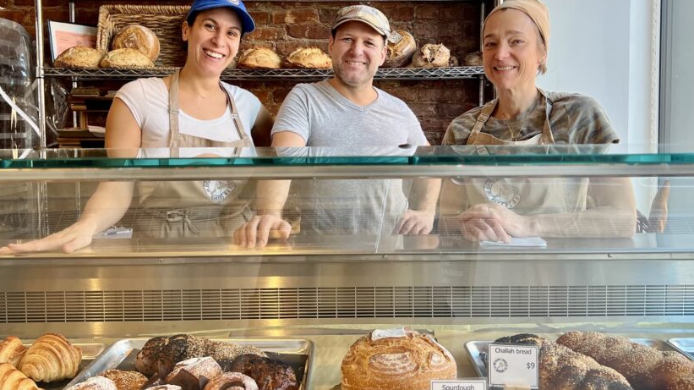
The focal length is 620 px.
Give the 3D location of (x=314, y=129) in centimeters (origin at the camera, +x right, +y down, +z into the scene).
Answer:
(-12, -25, 236)

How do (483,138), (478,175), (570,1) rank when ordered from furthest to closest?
(570,1)
(483,138)
(478,175)

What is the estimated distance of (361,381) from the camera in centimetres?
117

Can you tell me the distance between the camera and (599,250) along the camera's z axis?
139 cm

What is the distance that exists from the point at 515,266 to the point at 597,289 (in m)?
0.20

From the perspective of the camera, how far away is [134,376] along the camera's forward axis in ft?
4.17

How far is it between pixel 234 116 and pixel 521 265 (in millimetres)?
1318

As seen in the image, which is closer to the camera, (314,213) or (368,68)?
(314,213)

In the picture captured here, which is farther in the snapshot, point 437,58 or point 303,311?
point 437,58

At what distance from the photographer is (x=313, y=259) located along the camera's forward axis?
55.8 inches

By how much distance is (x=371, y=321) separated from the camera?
148cm

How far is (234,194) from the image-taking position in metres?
1.28

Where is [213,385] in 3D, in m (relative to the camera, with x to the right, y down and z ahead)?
(-0.25, 0.35, 1.16)

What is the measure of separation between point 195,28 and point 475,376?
64.3 inches

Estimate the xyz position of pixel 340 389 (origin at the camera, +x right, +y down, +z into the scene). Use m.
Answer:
(-0.01, 0.40, 1.27)

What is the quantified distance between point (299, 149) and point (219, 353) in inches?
18.1

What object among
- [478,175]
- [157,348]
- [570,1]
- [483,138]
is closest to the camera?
[478,175]

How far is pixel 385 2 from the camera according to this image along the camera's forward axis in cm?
398

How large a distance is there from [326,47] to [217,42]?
1.79 metres

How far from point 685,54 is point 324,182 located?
309 centimetres

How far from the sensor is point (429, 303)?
1.46m

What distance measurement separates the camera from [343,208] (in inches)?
54.5

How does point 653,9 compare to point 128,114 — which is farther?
point 653,9
